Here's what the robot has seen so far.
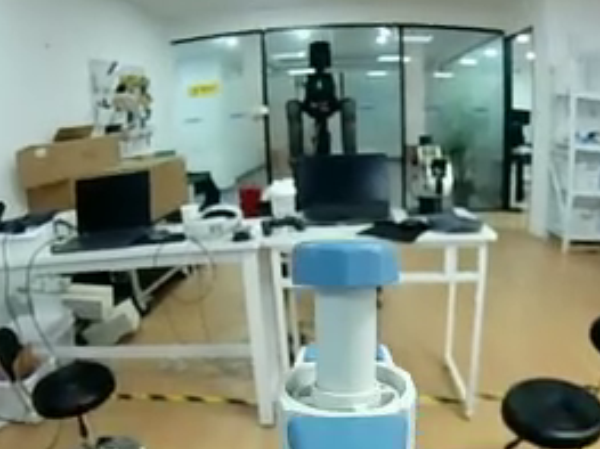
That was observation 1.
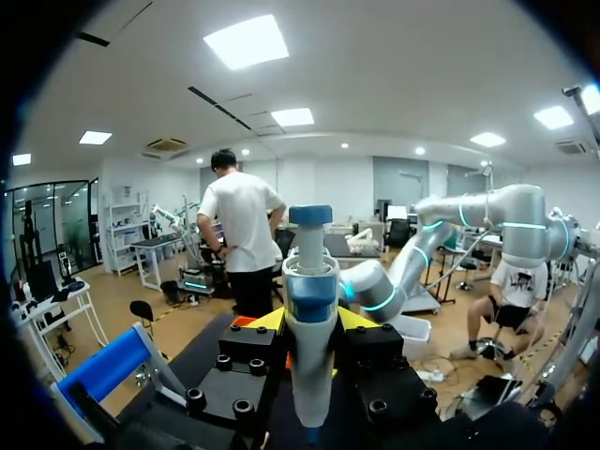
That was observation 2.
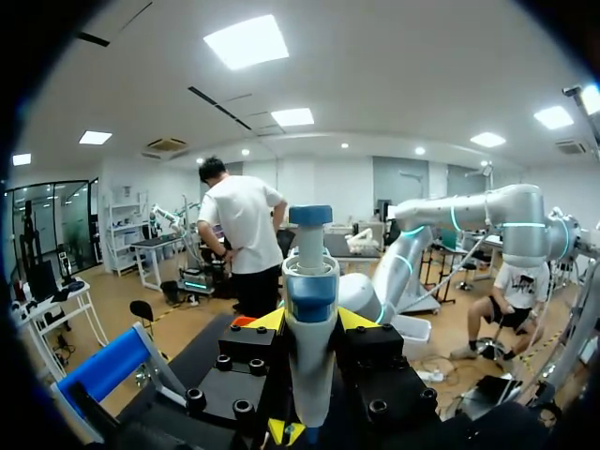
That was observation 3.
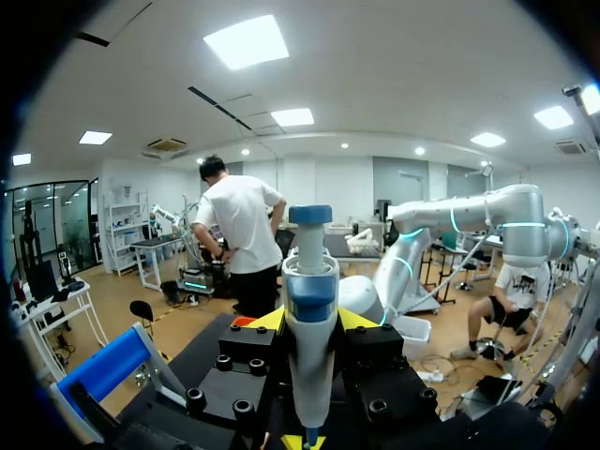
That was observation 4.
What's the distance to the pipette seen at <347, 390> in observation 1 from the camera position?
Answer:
0.08m.
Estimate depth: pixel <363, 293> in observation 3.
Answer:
0.38m.
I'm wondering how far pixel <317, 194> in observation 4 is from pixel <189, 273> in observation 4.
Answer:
3.80m.
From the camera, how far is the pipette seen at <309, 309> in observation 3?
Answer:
0.08m.
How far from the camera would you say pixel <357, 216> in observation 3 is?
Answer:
5.29m.
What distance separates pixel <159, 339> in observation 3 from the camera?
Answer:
1.39m.
